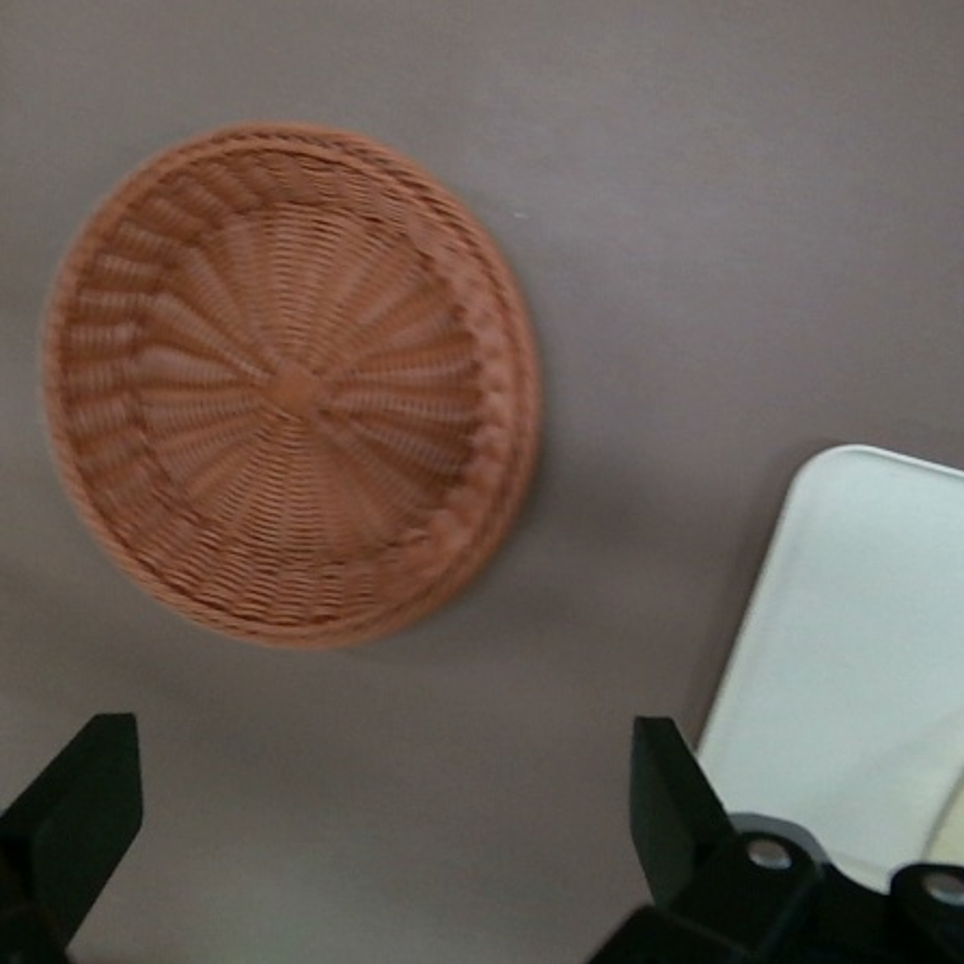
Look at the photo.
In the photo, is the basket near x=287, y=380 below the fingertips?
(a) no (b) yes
(a)
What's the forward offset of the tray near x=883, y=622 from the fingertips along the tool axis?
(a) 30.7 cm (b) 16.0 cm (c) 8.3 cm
(a)
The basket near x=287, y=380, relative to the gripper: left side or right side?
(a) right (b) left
(b)
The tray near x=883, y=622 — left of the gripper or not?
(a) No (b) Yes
(a)
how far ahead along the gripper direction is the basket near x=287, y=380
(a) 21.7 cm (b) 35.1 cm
(b)
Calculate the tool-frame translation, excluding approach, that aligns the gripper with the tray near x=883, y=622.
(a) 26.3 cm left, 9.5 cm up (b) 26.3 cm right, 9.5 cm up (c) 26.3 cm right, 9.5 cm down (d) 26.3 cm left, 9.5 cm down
(c)
